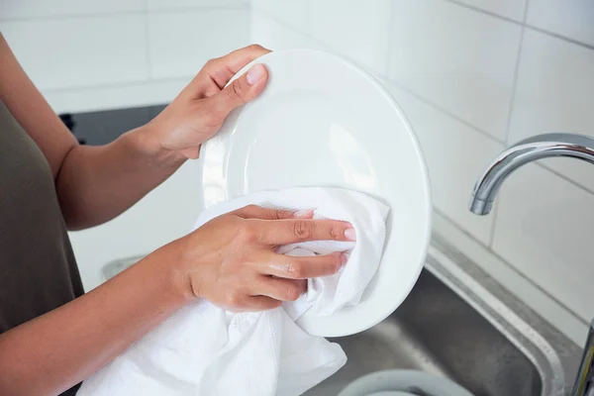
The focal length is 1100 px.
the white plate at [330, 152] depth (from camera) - 100.3 centimeters.
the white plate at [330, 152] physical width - 24.5 centimeters.
